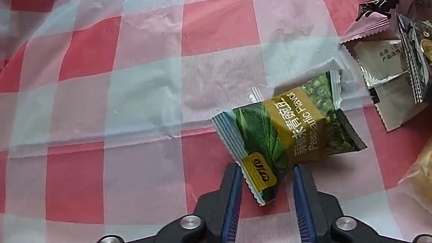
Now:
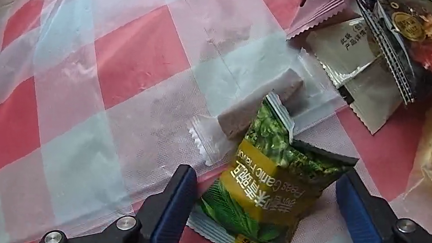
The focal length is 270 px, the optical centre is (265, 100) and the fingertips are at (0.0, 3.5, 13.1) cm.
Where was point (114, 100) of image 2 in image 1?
[190, 52]
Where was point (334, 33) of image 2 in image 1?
[376, 47]
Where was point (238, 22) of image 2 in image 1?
[305, 21]
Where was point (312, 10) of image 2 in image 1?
[363, 25]
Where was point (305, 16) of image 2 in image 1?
[357, 29]
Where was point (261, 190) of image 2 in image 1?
[302, 127]
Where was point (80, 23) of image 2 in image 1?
out of view
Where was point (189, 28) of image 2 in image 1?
[265, 16]
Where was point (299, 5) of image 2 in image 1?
[355, 20]
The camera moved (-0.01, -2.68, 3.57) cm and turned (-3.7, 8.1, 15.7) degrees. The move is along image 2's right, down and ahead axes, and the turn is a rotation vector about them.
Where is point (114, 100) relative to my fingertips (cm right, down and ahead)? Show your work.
Match in image 1: (190, 52)
Lens distortion: large, but it mostly cancels out here
With the camera's turn undone = (190, 52) rotated by (3.7, -8.1, -15.7) degrees = (133, 60)
Disparity in y = 60 - 100 = -40 px
Pixels from centre = 60 - 100 = -40 px
Depth = (focal length × move down - pixels from centre × move ahead) / disparity = (270 × (-2.68) - (-40) × 3.57) / (-40) = (-723.6 - (-142.8)) / (-40) = -580.8 / (-40) = 14.5 cm
Right of the camera ≈ -9.1 cm
Down from the camera ≈ 0.0 cm
From the fingertips = (right, down, depth) - fingertips = (-9.1, 0.0, 14.5) - (0.0, 3.5, 13.1) = (-9.1, -3.5, 1.4) cm
If I closed now, would that point be between the fingertips? no
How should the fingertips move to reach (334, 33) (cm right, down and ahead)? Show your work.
Match in image 1: (376, 47)
Lens distortion: too large to triangulate
Depth ≈ 14.0 cm
Right of the camera ≈ 3.7 cm
Down from the camera ≈ -3.6 cm
From the fingertips = (right, down, depth) - fingertips = (3.7, -3.6, 14.0) - (0.0, 3.5, 13.1) = (3.7, -7.1, 0.9) cm
If I closed now, would that point be between the fingertips? no
